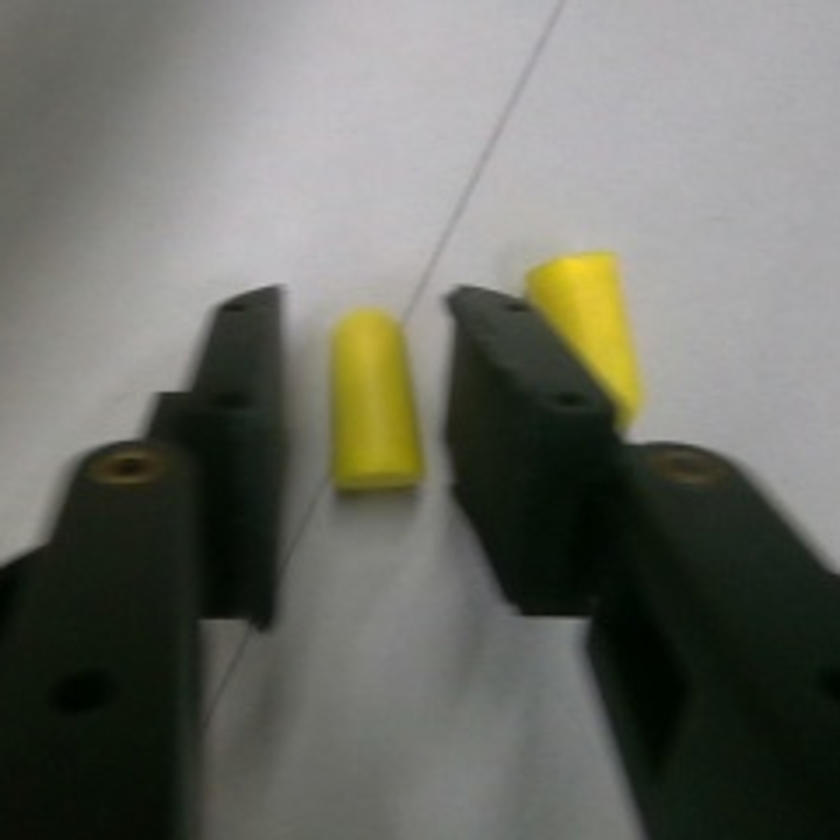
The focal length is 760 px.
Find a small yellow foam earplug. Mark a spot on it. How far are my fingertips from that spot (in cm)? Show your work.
Where the fingertips would meet: pixel (348, 387), depth ≈ 10.8 cm
Small yellow foam earplug: pixel (379, 449), depth ≈ 9.6 cm
Ahead = object depth − fingertip depth = 9.6 − 10.8 = -1.2 cm
Right of the fingertips ≈ 0.3 cm
Down from the fingertips ≈ 0.8 cm
Total distance = √(ahead² + right² + down²) = √((-1.2)² + 0.3² + 0.8²) = 1.5 cm
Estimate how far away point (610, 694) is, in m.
0.071
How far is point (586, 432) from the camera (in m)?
0.071
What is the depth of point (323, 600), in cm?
10.3
